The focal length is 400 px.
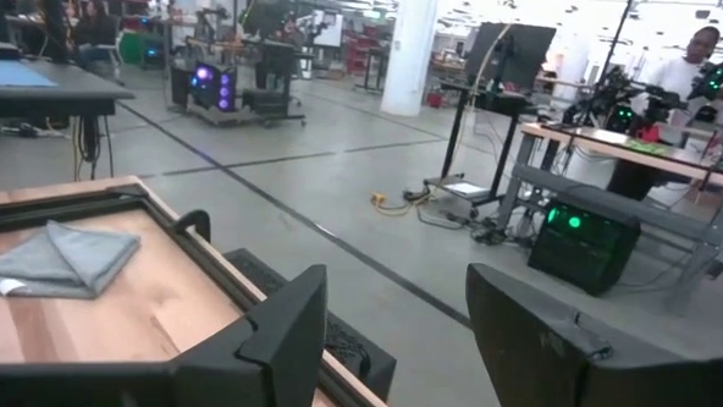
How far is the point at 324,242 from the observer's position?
8.314 feet

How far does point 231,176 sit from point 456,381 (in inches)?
94.64

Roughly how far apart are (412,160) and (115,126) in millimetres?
3135

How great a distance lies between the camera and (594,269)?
241.7 centimetres

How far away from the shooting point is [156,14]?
16.466 feet

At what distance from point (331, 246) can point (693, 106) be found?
2625 mm

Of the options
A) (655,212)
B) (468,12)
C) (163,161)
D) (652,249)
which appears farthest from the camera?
(468,12)

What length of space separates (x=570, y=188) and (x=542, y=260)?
0.504 meters

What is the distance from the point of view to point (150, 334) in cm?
47.8

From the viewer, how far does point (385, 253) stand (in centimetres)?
252.4

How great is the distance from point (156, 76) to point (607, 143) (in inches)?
238.86

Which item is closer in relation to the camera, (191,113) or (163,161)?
(163,161)

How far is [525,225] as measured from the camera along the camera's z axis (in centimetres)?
304.4

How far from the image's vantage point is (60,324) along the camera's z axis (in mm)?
469

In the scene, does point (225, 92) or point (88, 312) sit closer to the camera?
point (88, 312)

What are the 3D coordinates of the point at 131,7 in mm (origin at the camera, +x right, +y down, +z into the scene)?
(-2957, -2508, 5060)

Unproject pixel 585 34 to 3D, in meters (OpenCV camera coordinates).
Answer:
(2.415, -1.815, 4.276)

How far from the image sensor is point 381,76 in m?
6.023

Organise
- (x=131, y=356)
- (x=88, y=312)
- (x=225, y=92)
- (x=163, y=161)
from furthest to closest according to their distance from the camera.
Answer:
(x=225, y=92) → (x=163, y=161) → (x=88, y=312) → (x=131, y=356)

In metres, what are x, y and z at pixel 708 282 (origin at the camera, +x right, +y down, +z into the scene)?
(2.510, 0.574, 2.838)

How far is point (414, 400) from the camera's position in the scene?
4.941ft

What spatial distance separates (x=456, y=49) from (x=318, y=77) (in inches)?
79.55
